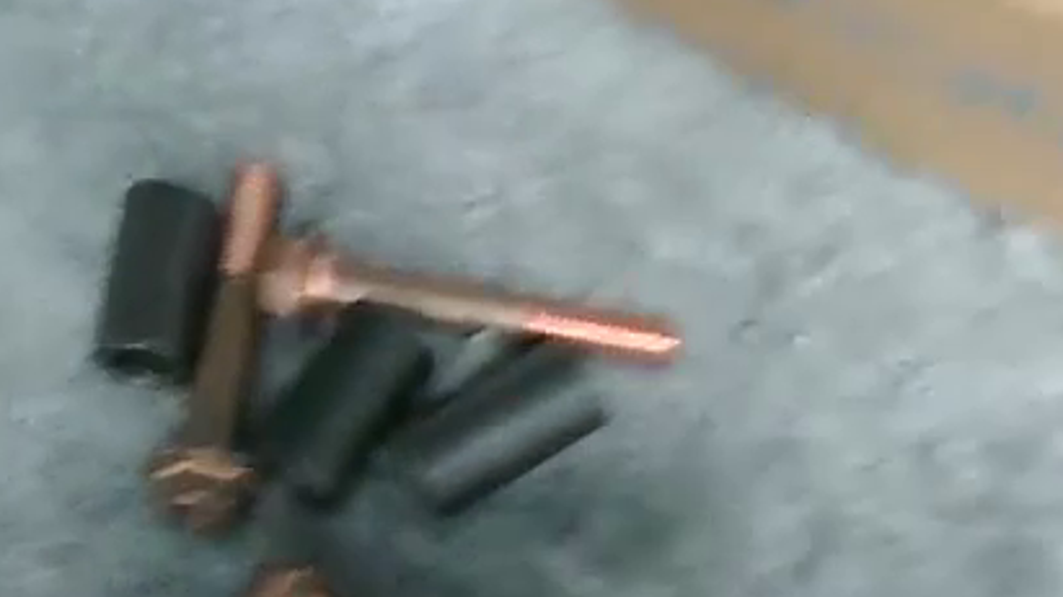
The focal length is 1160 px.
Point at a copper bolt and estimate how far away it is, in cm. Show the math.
Pixel: (306, 277)
Endpoints: (263, 272), (671, 324)
Size in the image = sqrt((671 - 263)^2 + (324 - 272)^2) = 411 px
Physical size ≈ 7.3 cm
Depth = focal length * physical size / size in the image = 1160 * 7.3 / 411 = 20.6 cm
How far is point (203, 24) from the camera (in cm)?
24.2
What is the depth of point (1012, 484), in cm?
20.3
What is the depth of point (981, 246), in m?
0.224
